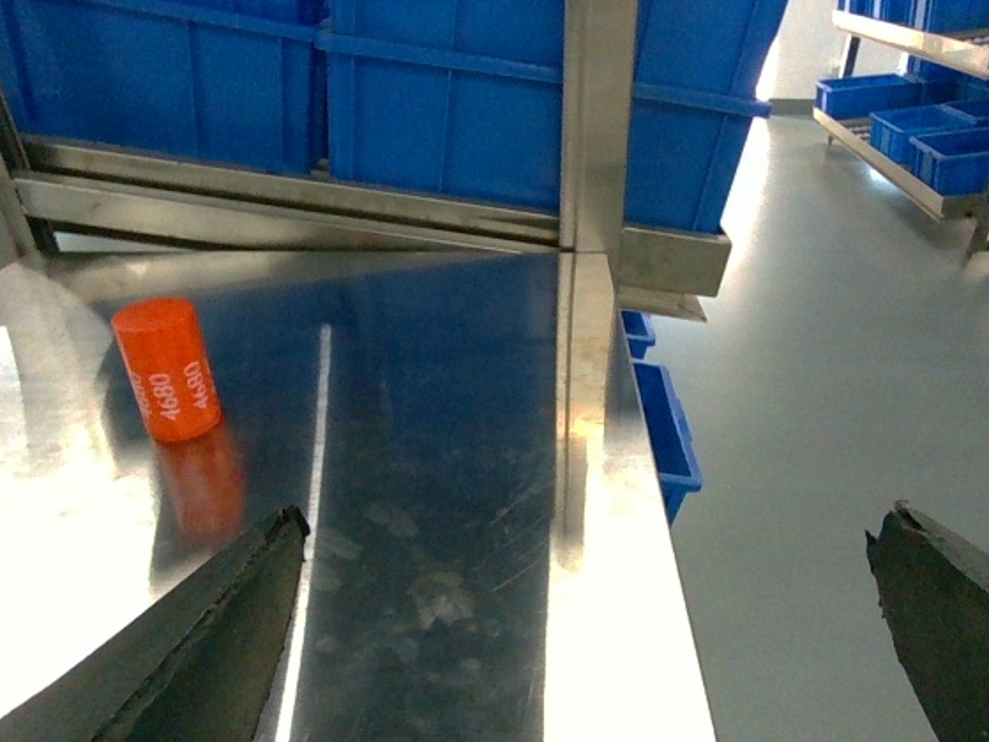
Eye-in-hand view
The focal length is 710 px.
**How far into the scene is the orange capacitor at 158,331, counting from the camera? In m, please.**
0.418 m

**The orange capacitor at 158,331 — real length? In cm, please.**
9.1 cm

